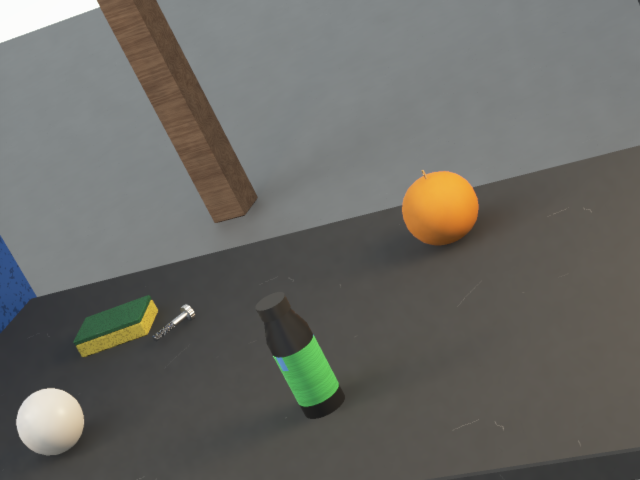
[request] Of the bottle at 299,357 and the spot at pixel 547,159, which one is farther from the camera?
[reply] the spot at pixel 547,159
[request] Need to know the nearer one: the spot at pixel 268,343 or the sponge at 116,326.
[reply] the spot at pixel 268,343
[request] Give the depth of the bolt at 184,315 relative to the camera. No need to be exact.
[reply] 1.8 m
[request] What's the distance to the spot at pixel 83,327 from the camera position? No need to be exact.
[reply] 1.9 m
[request] What's the distance from my viewpoint to the spot at pixel 329,412? No need to be exact.
[reply] 1.5 m
[request] At what distance from the camera does the ball at 50,421 appear? No need to be exact.
[reply] 1.6 m
[request] The spot at pixel 261,340 is how far from the camera? No need to be exact.
[reply] 1.7 m
[request] How far is the spot at pixel 136,303 from me, looking through this camera? No need to be exact.
[reply] 1.9 m
